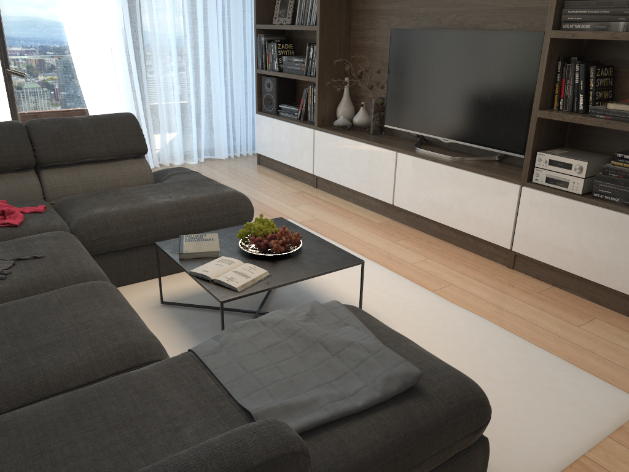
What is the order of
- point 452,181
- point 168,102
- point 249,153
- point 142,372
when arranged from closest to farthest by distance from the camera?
point 142,372 < point 452,181 < point 168,102 < point 249,153

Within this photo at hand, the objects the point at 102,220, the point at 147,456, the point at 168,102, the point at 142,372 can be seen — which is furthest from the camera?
the point at 168,102

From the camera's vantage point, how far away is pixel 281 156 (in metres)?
5.05

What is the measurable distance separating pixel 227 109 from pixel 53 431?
4.63 metres

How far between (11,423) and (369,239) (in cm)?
257

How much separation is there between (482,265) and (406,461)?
210 cm

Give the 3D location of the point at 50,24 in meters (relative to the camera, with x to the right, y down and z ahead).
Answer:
(-2.30, -1.83, 4.73)

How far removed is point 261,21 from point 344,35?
3.36 ft

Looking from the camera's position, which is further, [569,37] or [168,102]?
[168,102]

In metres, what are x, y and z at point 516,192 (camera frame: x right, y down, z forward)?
(1.13, -0.24, 3.05)

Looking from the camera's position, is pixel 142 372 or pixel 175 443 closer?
pixel 175 443

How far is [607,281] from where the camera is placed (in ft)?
8.92

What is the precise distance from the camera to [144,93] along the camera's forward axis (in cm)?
494

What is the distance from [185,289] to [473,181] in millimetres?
1794

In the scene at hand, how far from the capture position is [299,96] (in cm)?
521

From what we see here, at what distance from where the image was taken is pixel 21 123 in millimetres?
3149

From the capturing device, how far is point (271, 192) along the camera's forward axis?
4588mm

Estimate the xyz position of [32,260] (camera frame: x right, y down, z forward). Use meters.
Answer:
(-1.12, 0.10, 2.18)

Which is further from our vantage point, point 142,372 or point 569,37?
point 569,37

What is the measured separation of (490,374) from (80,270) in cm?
167

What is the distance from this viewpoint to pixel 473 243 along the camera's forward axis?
3.41 m

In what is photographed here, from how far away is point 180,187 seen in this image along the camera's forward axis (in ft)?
10.5

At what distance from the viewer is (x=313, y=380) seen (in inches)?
56.9
